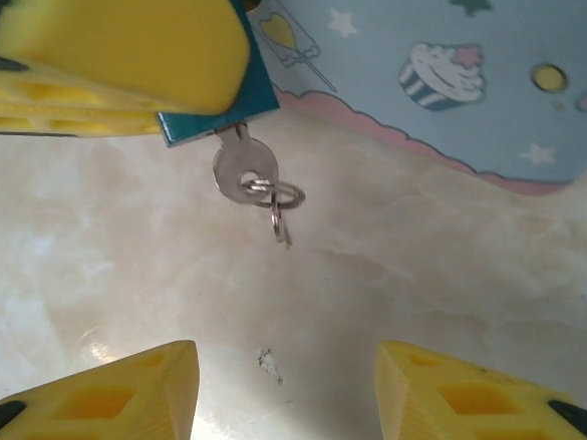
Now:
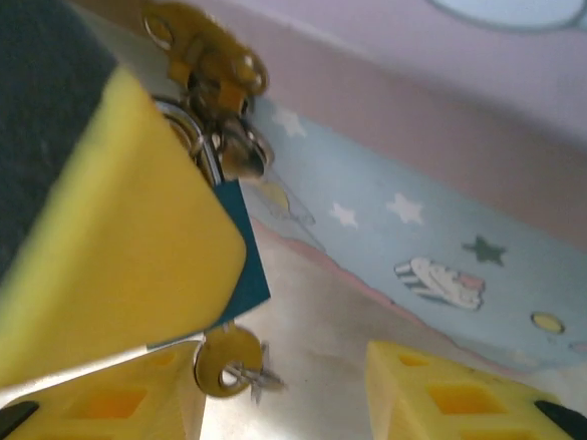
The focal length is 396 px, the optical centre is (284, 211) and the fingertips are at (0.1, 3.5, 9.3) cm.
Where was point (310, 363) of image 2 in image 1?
[330, 263]
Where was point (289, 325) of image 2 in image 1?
[308, 228]
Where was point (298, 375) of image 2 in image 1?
[319, 274]
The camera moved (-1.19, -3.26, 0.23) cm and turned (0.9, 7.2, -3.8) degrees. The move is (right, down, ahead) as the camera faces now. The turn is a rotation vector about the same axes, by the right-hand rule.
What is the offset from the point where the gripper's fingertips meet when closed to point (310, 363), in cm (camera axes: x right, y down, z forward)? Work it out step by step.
Match in image 1: (330, 263)
Lens distortion: small
Corrected for the turn = (330, 263) rotated by (-0.9, -7.2, 3.8) degrees = (276, 270)
Parallax in y = 270 - 363 = -93 px
Pixels from centre = 270 - 211 = 59 px
Depth = (focal length * move down - pixels from centre * move ahead) / parallax = (396 * (-3.26) - 59 * 0.23) / (-93) = (-1290.96 - 13.57) / (-93) = -1304.53 / (-93) = 14.0 cm
Right of the camera = (x - centre x) * depth / focal length = (310 - 284) * 14.0 / 396 = 0.9 cm
Down from the camera = (y - centre y) * depth / focal length = (363 - 211) * 14.0 / 396 = 5.4 cm
Offset = (right, down, depth) - fingertips = (0.9, 5.4, 14.0) - (0.1, 3.5, 9.3) = (0.8, 1.9, 4.7) cm
If I closed now, would that point be between the fingertips? no
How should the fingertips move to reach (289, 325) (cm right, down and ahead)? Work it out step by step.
Match in image 1: (308, 228)
Lens distortion: small
Corrected for the turn = (308, 228) rotated by (-0.9, -7.2, 3.8) degrees = (257, 234)
Parallax in y = 234 - 325 = -91 px
Pixels from centre = 234 - 211 = 23 px
Depth = (focal length * move down - pixels from centre * move ahead) / parallax = (396 * (-3.26) - 23 * 0.23) / (-91) = (-1290.96 - 5.29) / (-91) = -1296.25 / (-91) = 14.2 cm
Right of the camera = (x - centre x) * depth / focal length = (289 - 284) * 14.2 / 396 = 0.2 cm
Down from the camera = (y - centre y) * depth / focal length = (325 - 211) * 14.2 / 396 = 4.1 cm
Offset = (right, down, depth) - fingertips = (0.2, 4.1, 14.2) - (0.1, 3.5, 9.3) = (0.1, 0.6, 4.9) cm
If I closed now, would that point be between the fingertips? no
